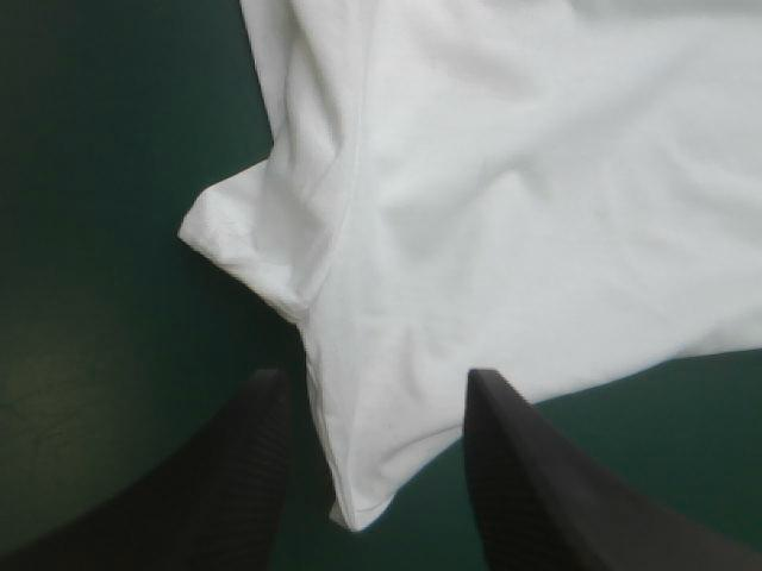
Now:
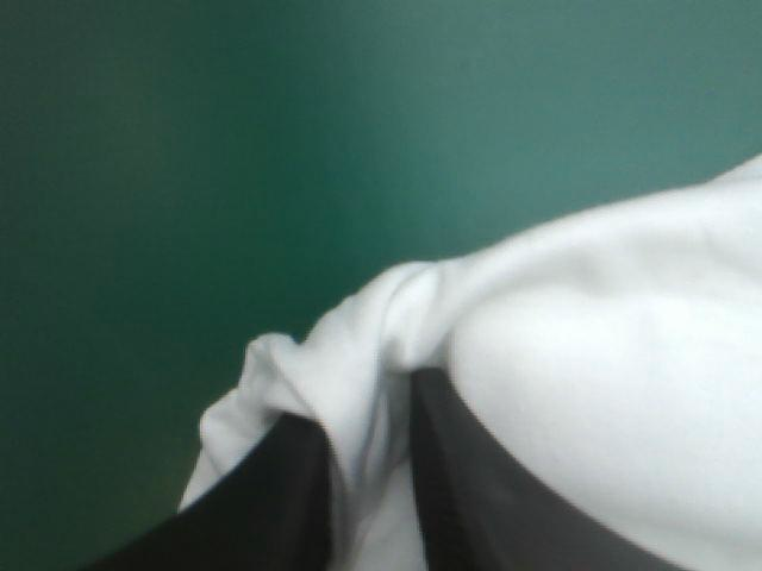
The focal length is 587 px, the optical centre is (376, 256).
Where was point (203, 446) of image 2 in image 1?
out of view
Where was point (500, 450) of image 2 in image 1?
on the gripper
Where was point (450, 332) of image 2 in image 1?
out of view
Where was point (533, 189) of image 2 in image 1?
out of view
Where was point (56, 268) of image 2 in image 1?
out of view
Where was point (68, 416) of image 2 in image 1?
out of view
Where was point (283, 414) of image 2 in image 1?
on the gripper
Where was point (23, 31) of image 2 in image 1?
out of view
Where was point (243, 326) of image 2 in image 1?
out of view
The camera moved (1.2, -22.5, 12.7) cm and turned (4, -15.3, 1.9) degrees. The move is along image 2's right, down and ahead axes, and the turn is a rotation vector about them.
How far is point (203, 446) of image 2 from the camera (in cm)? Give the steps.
Match in image 1: out of view, so can't triangulate
Depth by eye ≈ 13.8 cm
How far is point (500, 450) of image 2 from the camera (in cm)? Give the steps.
Match in image 1: it moves with the camera, so can't triangulate
Depth by eye ≈ 8.6 cm
